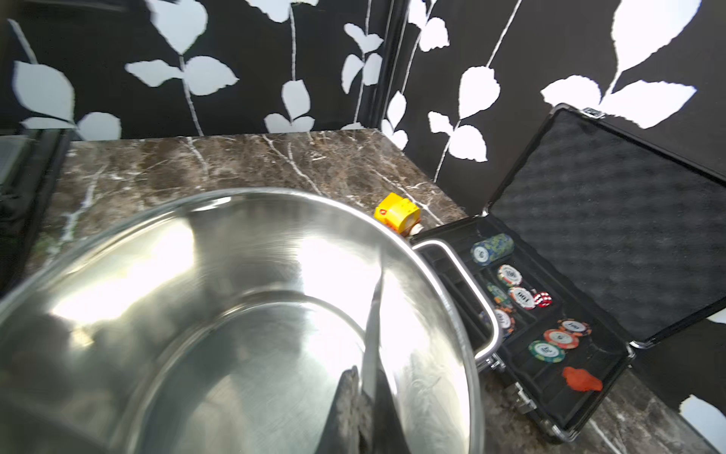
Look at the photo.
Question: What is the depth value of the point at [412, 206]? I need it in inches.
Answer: 17.3 in

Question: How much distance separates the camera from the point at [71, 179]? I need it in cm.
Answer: 41.6 cm

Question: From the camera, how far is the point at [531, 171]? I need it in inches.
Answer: 18.0 in

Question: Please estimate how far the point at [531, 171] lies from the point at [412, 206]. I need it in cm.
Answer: 22.2 cm

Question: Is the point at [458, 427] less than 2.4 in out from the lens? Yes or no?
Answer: No

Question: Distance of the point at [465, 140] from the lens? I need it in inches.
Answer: 23.3 in

